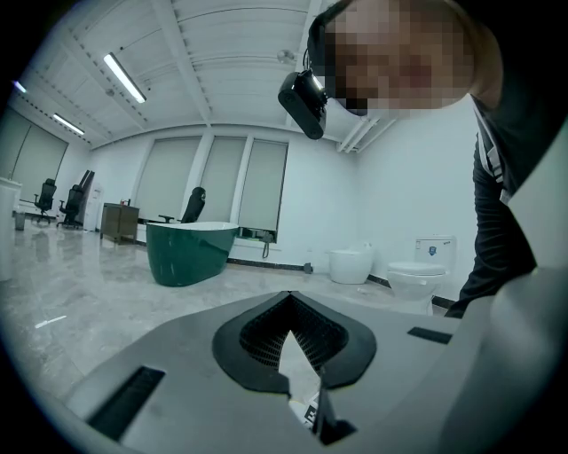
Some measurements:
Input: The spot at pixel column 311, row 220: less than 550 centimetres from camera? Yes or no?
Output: Yes.
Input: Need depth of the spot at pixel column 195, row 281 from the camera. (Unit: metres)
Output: The spot at pixel column 195, row 281 sits about 1.090 metres away.
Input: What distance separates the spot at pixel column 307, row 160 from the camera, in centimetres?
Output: Roughly 249.2 centimetres from the viewpoint.
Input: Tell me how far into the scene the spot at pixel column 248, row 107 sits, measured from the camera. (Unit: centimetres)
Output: It's roughly 201.8 centimetres from the lens.
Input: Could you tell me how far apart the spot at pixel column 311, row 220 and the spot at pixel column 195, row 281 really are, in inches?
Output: Roughly 77.1 inches.
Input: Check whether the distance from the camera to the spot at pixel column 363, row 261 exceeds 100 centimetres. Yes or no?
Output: Yes.
